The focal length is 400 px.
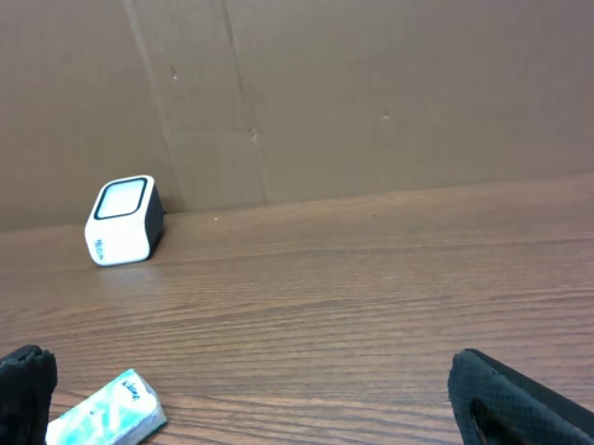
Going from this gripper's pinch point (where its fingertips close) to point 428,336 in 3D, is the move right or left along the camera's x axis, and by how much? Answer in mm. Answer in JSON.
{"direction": "right", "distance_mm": 119}

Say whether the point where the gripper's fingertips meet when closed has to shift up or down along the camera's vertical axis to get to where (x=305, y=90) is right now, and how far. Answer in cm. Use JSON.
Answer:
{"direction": "up", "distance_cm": 22.2}

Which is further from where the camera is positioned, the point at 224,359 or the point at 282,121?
the point at 282,121

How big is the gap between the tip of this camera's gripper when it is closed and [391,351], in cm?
27.1

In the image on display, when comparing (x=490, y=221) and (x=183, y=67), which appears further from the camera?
(x=183, y=67)

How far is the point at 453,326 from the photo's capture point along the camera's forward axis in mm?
357

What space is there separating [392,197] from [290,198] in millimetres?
160

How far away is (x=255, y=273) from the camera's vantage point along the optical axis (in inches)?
18.92

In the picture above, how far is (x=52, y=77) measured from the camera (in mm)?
611

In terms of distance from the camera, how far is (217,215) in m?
0.655

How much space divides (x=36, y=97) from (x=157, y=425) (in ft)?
1.958

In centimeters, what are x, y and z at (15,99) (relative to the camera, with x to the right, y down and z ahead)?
(-48.0, -21.1, 63.8)

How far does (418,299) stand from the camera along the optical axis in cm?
39.5

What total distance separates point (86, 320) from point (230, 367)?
8.23 inches

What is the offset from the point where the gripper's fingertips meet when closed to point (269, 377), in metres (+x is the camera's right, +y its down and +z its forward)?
(-0.015, 0.095, 0.238)

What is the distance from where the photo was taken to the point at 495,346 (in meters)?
0.331

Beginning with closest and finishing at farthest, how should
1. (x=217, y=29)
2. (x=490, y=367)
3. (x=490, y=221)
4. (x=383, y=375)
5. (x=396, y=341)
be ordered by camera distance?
1. (x=490, y=367)
2. (x=383, y=375)
3. (x=396, y=341)
4. (x=490, y=221)
5. (x=217, y=29)

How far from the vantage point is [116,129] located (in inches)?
25.12

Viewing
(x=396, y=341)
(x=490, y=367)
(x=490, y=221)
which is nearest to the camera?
(x=490, y=367)

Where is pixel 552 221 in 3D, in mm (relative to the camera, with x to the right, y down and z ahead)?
(291, -1, 485)

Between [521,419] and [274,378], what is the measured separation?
28.0 centimetres

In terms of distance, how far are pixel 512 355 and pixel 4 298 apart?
60.1cm

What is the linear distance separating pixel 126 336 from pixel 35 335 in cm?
12.3

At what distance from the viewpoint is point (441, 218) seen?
1.742ft

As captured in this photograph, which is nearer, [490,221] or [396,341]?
[396,341]

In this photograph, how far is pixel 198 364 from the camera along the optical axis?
35.8 cm

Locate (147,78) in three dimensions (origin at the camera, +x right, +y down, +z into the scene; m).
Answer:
(-0.228, -0.220, 0.592)
